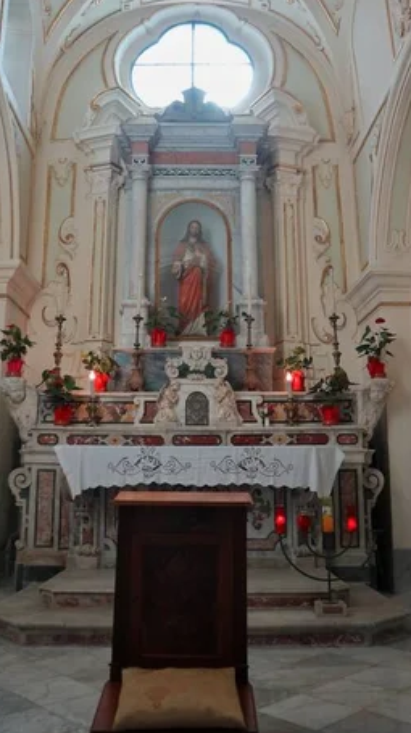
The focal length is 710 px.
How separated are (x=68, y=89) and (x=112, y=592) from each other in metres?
8.14

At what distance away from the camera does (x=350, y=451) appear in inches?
310

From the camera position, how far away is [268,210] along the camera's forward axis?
1087 centimetres

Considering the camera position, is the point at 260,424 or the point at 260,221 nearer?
the point at 260,424

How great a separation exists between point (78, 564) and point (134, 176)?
5709 millimetres

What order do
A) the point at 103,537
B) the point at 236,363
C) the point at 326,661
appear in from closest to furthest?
the point at 326,661, the point at 103,537, the point at 236,363

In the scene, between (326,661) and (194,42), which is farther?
(194,42)

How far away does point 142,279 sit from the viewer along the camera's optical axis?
10.2 metres

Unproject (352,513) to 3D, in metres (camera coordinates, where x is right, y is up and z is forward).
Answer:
(1.59, -1.58, 7.78)

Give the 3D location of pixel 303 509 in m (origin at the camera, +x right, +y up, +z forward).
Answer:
(1.05, -1.52, 7.65)

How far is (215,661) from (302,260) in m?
7.89

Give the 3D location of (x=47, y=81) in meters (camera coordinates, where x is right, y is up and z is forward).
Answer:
(-2.47, 4.45, 10.78)

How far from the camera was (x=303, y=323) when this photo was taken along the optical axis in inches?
405

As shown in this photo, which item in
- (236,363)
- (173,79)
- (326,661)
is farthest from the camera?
(173,79)

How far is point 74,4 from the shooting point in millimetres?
10210

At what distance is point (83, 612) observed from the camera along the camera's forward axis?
5.90 meters

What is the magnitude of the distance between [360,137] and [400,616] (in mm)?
6923

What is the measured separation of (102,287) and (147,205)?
4.73 feet

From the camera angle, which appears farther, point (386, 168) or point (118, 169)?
point (118, 169)

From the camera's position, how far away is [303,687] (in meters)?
4.40

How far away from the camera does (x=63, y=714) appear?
3.83 metres

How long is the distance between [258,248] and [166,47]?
3963 millimetres

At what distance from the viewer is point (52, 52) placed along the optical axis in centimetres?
1055
